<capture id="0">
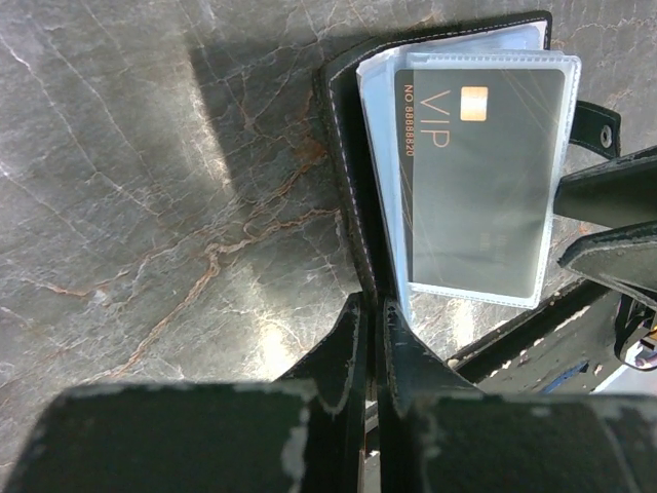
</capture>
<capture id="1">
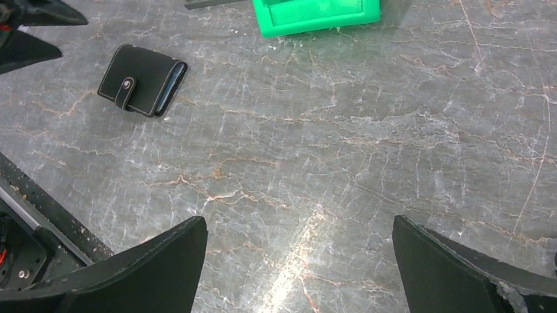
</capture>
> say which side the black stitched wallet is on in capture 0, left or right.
right
